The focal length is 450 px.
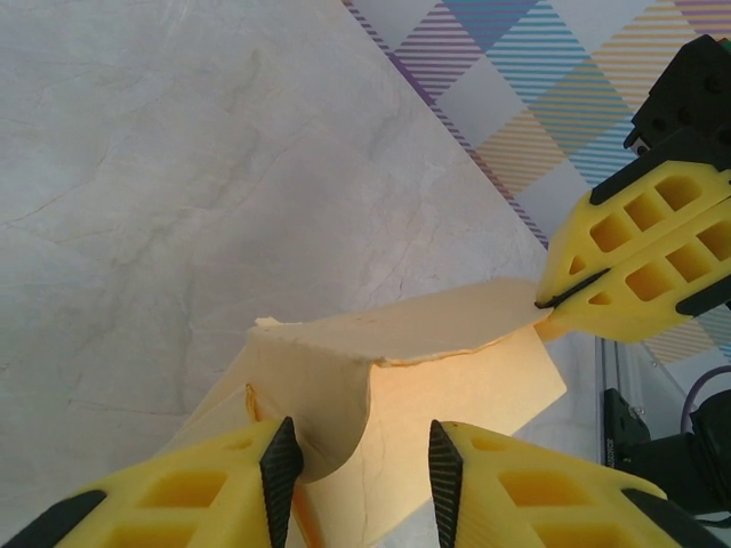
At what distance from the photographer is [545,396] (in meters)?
0.181

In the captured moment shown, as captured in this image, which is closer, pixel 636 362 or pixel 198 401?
pixel 198 401

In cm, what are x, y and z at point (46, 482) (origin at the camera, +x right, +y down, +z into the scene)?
(-10.3, 6.8, 14.6)

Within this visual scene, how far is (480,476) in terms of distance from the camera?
0.216 feet

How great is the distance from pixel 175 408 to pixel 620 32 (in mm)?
599

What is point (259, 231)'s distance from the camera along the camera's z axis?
0.872 ft

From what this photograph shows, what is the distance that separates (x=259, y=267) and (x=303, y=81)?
213mm

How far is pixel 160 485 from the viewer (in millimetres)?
65

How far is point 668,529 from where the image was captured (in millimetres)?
54

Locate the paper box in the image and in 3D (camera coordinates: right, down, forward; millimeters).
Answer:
[457, 377], at (31, 32, 143)

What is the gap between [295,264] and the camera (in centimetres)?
27.2

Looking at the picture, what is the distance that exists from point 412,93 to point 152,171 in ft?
1.307

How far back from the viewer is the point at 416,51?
0.608 m

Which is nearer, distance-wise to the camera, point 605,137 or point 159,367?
point 159,367

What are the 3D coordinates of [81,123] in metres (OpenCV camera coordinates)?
(-0.139, -0.076, 0.222)

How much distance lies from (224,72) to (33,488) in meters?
0.278

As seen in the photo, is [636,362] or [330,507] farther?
[636,362]

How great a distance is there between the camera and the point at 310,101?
0.379 metres
